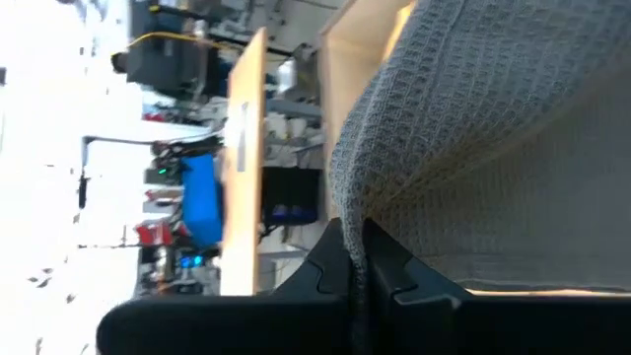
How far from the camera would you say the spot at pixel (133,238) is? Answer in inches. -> Estimated at 147.3 in.
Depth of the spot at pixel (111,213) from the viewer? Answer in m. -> That's 3.669 m.
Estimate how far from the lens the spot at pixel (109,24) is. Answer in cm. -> About 366.8 cm.
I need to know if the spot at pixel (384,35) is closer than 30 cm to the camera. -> No
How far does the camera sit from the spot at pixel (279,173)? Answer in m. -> It's roughly 2.403 m from the lens.
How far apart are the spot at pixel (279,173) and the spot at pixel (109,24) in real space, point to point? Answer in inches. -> approx 119.6 in
